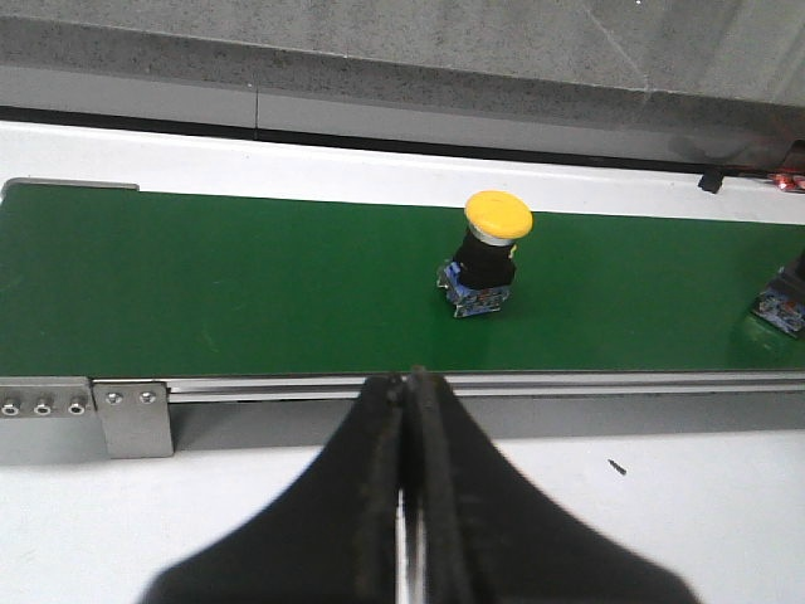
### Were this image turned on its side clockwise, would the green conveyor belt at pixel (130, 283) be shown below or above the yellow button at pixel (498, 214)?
above

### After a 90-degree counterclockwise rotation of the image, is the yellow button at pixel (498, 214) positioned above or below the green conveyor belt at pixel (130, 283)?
above

